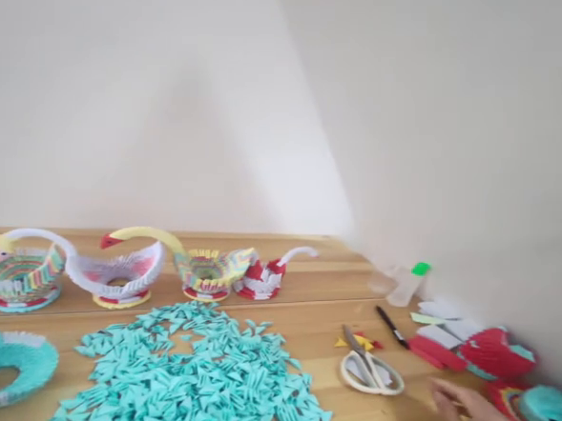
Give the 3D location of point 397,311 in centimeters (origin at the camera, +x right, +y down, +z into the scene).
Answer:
(25.3, 29.2, 65.6)

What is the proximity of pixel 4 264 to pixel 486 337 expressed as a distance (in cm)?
82.3

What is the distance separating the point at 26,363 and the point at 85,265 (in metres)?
0.217

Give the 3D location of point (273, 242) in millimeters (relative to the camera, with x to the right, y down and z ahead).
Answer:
(-20, 106, 735)

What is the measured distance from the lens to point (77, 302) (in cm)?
45.5

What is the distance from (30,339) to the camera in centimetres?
31.1

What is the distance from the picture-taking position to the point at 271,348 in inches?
16.54

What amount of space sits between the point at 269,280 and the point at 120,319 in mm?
286

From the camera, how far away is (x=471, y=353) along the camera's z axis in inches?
20.06

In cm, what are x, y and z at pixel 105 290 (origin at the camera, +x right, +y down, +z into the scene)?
(-28.6, 17.0, 43.1)

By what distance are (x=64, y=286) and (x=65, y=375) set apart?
0.238 metres

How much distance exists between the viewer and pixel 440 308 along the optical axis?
2.118ft

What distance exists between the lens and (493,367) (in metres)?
0.477

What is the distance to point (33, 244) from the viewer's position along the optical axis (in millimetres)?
482

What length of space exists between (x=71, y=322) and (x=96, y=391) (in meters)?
0.167

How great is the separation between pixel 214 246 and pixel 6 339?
0.421 metres

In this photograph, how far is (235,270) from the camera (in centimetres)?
54.1

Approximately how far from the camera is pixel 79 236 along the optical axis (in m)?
0.735
